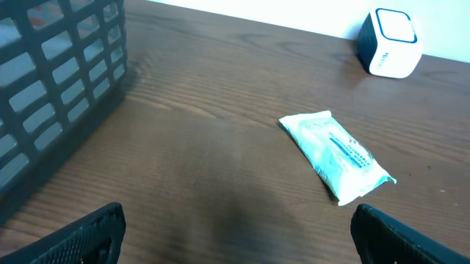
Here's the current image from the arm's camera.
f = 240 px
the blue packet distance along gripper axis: 135 mm
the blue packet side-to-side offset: Right: 117 mm
